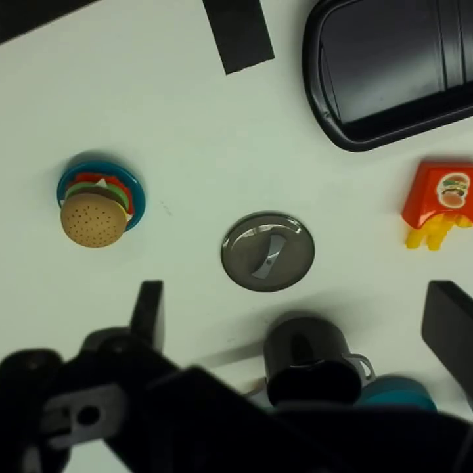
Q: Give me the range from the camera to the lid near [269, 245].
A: around 0.575 meters
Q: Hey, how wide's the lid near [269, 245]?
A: around 0.112 meters
